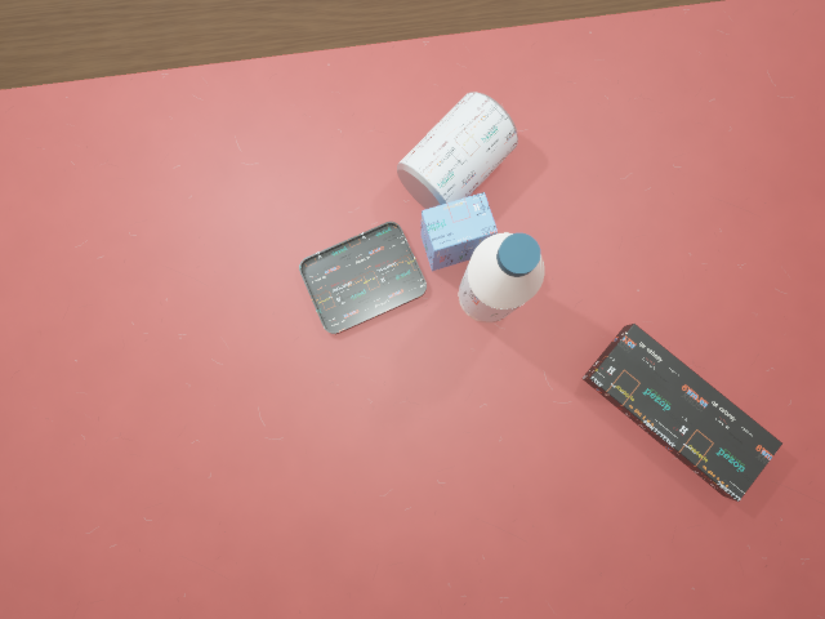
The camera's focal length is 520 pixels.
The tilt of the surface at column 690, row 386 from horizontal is 0 deg.
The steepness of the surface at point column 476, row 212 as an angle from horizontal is 0 deg.
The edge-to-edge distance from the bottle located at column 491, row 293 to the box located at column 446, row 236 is 1.0 cm.
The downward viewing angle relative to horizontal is 82 deg.
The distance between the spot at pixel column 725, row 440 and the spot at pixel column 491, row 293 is 28.9 cm.
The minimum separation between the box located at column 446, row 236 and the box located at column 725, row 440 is 15.9 cm.
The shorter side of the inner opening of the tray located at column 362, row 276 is 8.4 cm.
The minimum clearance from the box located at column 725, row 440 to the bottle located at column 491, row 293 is 9.9 cm.
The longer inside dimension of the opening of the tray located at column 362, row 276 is 11.3 cm.
